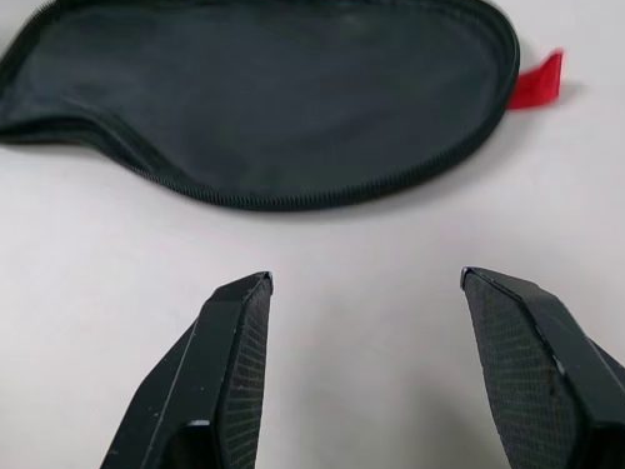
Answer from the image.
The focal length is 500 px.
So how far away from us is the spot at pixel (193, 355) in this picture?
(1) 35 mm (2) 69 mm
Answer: (2) 69 mm
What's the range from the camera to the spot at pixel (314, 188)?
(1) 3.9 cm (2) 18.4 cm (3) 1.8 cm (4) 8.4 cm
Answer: (2) 18.4 cm
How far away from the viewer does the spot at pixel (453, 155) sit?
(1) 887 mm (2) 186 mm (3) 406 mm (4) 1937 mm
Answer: (2) 186 mm
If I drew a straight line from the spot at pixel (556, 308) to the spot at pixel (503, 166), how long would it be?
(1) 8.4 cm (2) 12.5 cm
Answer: (2) 12.5 cm
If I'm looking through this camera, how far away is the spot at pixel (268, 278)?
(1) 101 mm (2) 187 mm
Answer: (1) 101 mm
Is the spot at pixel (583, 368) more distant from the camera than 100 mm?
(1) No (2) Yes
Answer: (1) No
